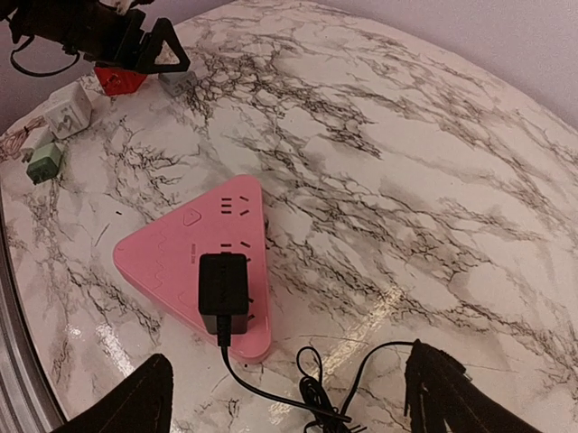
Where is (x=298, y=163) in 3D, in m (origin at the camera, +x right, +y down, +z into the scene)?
(0.016, -0.051, 0.309)

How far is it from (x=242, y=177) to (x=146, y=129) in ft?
0.614

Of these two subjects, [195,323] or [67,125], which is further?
[67,125]

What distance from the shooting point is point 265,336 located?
0.624 feet

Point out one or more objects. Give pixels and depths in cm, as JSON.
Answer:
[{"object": "black plug", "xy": [223, 282], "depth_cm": 15.8}]

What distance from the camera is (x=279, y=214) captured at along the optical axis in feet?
0.910

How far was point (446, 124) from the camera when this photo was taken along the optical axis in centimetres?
33.2

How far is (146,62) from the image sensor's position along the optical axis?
0.926 ft

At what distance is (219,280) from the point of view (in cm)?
15.8

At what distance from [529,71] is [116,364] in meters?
0.654

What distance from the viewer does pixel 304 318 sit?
224 millimetres

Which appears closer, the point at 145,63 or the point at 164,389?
the point at 164,389

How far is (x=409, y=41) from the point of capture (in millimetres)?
456

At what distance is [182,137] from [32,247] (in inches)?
8.76

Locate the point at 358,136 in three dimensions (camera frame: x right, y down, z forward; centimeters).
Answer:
(8.2, -8.4, 32.5)

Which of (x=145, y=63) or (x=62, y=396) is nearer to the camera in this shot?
(x=62, y=396)

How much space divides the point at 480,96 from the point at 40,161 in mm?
604

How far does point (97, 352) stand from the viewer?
0.213 metres
